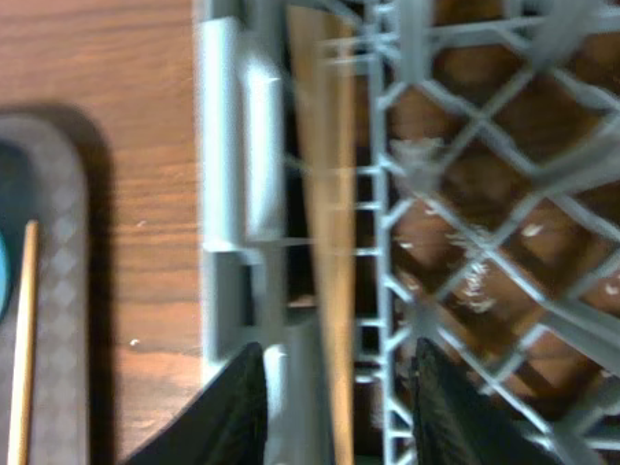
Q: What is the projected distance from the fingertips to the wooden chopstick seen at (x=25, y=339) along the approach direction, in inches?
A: 4.8
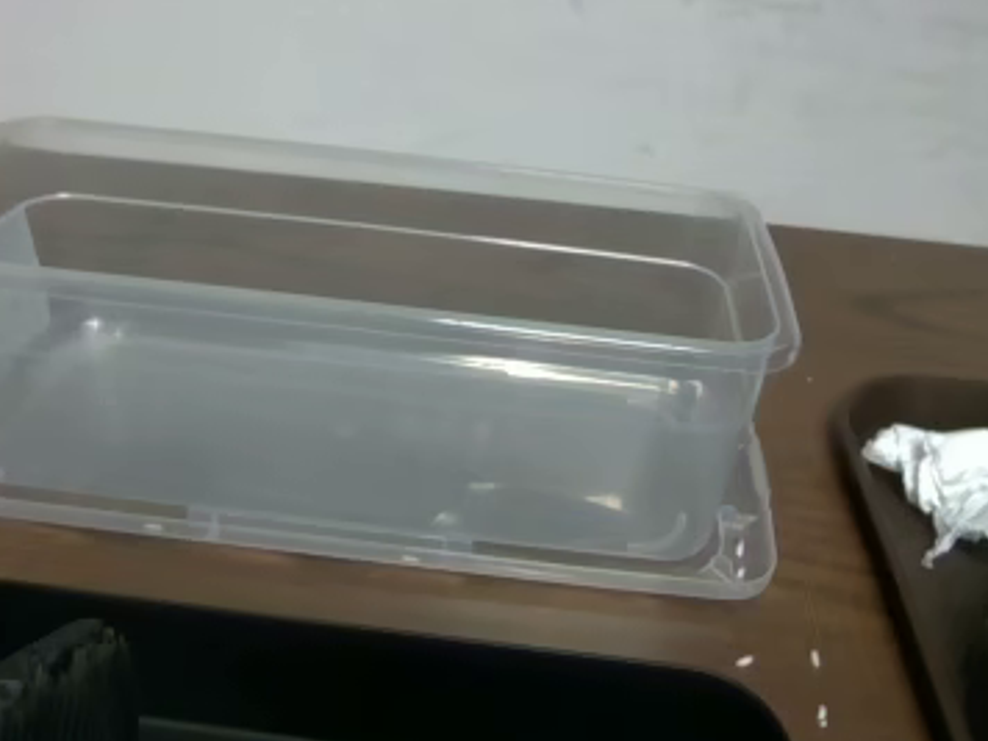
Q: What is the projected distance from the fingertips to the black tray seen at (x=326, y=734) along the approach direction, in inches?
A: 4.5
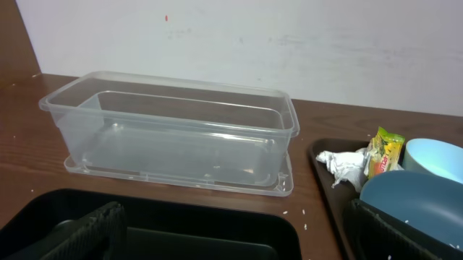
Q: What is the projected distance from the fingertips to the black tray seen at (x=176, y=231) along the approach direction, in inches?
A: 4.5
